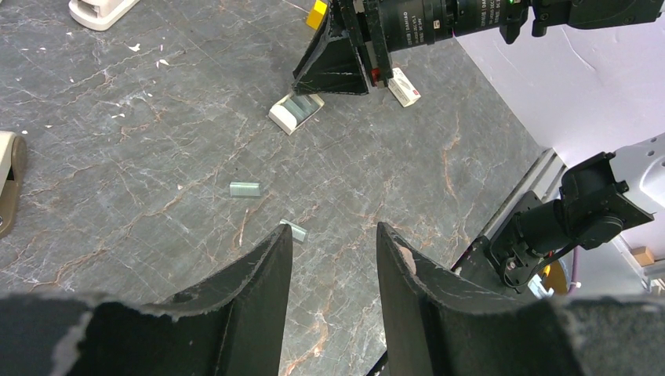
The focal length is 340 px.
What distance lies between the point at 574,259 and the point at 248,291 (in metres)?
0.604

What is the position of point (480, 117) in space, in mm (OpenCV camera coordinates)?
(249, -126, 589)

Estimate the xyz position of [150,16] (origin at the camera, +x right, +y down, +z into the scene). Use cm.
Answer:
(-18.2, -16.8, 32.6)

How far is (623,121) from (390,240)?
0.704 metres

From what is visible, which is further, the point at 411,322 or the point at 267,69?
the point at 267,69

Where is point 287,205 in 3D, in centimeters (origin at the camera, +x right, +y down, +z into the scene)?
(-4.6, 1.5, 31.1)

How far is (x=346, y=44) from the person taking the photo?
290 millimetres

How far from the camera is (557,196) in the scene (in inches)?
23.99

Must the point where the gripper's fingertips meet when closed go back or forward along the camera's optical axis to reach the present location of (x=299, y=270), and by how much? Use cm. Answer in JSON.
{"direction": "forward", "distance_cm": 14.0}

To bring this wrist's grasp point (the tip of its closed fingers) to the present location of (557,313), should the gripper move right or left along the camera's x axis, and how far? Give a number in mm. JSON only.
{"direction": "right", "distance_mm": 24}

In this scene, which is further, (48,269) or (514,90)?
(514,90)

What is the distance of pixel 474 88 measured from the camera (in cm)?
62.7

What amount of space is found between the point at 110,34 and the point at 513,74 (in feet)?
2.235

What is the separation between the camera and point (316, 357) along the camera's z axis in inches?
10.41

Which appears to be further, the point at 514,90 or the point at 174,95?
the point at 514,90

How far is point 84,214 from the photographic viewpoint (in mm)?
227

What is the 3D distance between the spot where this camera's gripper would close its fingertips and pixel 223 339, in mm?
93

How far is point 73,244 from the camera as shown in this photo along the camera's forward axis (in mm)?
217

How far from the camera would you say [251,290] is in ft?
0.260

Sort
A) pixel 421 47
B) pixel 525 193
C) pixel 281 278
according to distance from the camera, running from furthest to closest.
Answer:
1. pixel 421 47
2. pixel 525 193
3. pixel 281 278

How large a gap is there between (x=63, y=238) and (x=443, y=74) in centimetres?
56.9

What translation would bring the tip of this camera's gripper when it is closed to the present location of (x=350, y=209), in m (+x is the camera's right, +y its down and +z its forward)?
(0.015, 0.002, 0.199)

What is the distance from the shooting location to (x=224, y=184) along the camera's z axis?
11.36 inches

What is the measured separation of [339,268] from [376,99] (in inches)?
9.70

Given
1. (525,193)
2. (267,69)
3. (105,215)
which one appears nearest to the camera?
(105,215)

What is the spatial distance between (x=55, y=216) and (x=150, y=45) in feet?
0.582

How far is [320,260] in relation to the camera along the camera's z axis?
0.304 m
